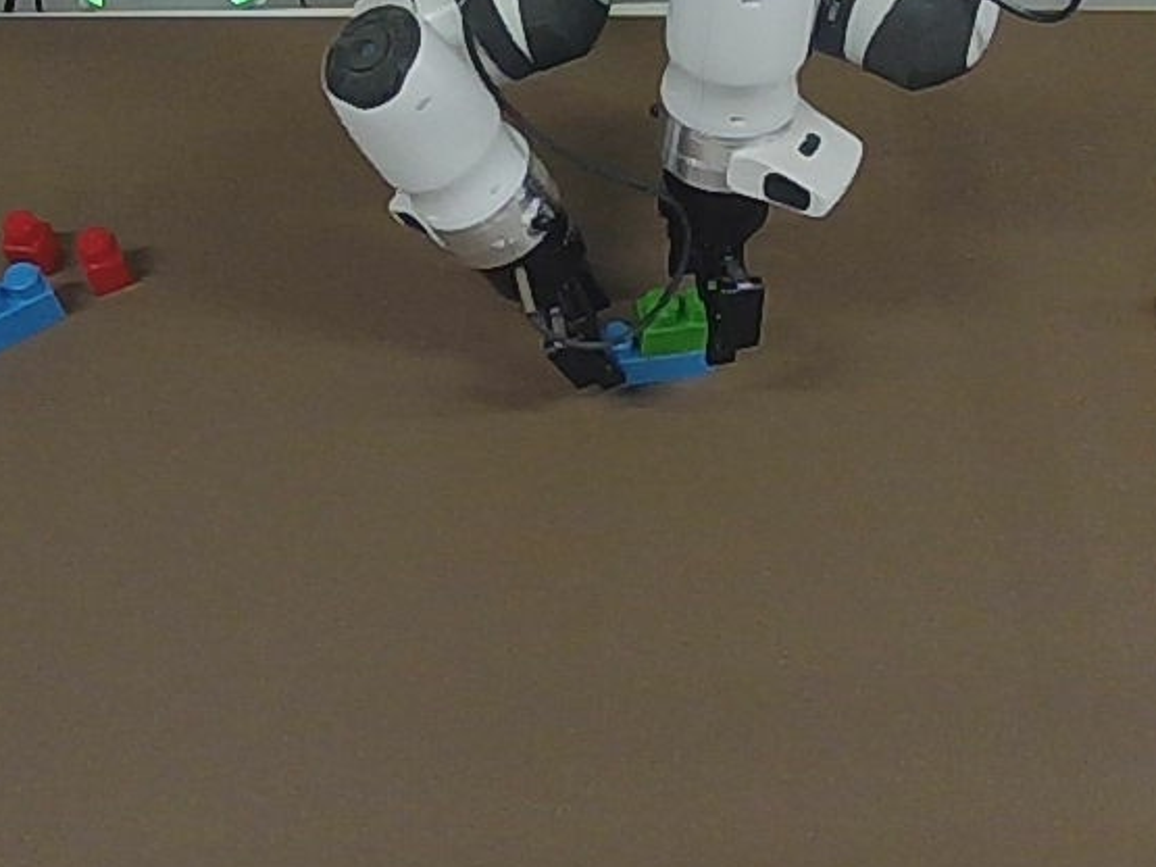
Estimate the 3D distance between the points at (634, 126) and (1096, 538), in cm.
51.5
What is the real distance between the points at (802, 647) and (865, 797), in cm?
10.2
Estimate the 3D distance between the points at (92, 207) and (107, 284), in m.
0.090
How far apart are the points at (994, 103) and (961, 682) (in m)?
0.541
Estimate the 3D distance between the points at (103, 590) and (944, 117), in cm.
81.2
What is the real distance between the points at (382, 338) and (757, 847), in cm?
46.2
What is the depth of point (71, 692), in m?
0.860
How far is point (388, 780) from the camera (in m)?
0.832
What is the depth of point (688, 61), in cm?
76.9
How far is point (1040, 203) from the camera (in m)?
1.106
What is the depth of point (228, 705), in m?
0.858
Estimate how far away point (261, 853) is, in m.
0.806
